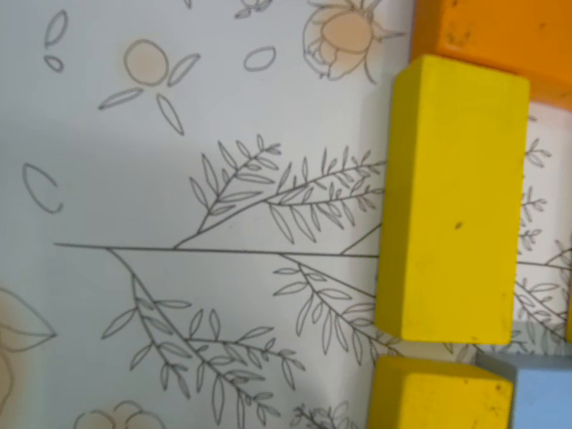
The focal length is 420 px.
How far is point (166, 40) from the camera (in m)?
0.093
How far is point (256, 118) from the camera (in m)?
0.098
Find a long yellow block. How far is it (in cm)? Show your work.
Position in the image: (461, 107)
Opposite edges: (386, 195), (519, 205)
Size in pixels = √((519 − 386)² + (205 − 195)²) = 133 px
Actual size ≈ 3.1 cm
Depth = focal length × actual size / size in pixels = 420 × 3.1 / 133 = 9.8 cm
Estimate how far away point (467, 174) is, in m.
0.095
